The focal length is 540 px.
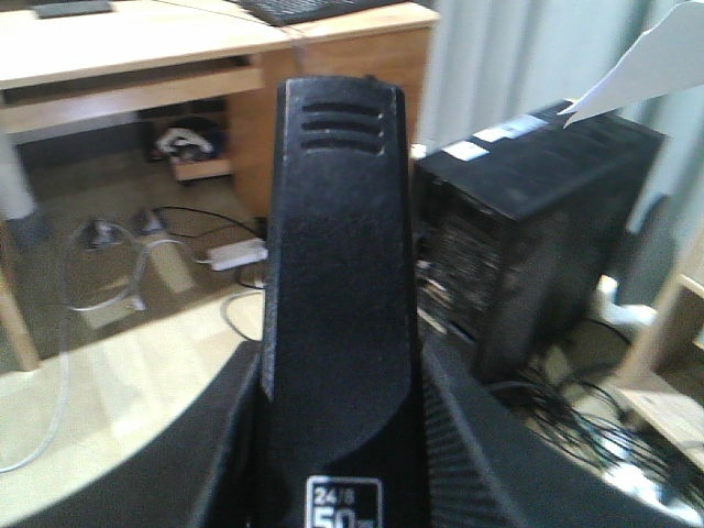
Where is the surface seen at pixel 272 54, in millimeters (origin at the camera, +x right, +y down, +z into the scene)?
(-150, -413, 1202)

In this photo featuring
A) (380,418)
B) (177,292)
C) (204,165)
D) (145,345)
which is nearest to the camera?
(380,418)

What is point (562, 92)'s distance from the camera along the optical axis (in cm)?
150.6

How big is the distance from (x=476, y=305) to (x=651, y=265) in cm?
67.6

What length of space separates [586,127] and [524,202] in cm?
36.7

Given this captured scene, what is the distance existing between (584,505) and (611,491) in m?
0.010

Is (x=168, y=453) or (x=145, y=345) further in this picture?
(x=145, y=345)

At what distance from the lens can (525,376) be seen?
1.324m

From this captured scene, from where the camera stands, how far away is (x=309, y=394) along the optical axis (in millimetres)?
101

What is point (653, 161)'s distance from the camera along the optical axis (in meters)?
1.199

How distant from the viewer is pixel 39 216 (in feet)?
5.458

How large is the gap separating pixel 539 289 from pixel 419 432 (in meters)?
1.111

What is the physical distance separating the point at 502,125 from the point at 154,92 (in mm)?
731

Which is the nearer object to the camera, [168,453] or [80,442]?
[168,453]

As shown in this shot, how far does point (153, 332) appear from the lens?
4.650 ft

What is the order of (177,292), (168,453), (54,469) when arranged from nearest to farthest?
(168,453) < (54,469) < (177,292)

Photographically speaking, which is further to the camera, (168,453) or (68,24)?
(68,24)

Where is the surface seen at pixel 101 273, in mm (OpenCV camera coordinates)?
(-699, 98, 1592)

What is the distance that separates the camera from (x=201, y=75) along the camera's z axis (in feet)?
3.593

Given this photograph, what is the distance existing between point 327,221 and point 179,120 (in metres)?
2.039

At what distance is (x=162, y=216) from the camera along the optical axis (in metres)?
1.816

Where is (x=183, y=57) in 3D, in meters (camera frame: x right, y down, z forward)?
(-0.305, -0.356, 1.056)

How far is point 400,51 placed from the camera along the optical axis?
4.340ft
